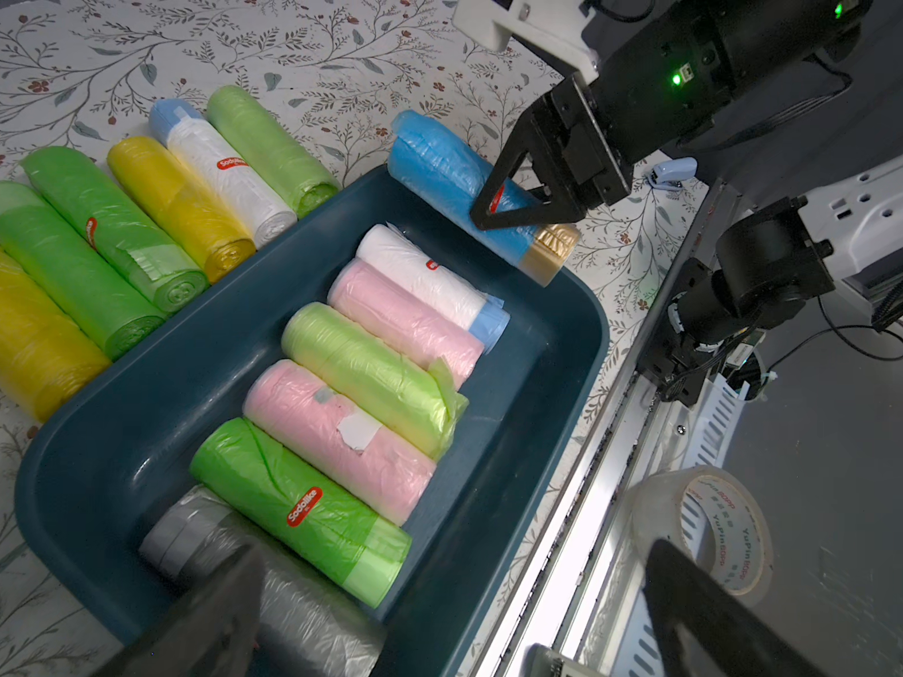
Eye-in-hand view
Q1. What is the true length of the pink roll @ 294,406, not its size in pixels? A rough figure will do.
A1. 13 cm

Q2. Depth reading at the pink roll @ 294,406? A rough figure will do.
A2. 25 cm

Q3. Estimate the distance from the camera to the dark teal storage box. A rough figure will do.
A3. 23 cm

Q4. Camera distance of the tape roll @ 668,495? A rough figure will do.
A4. 31 cm

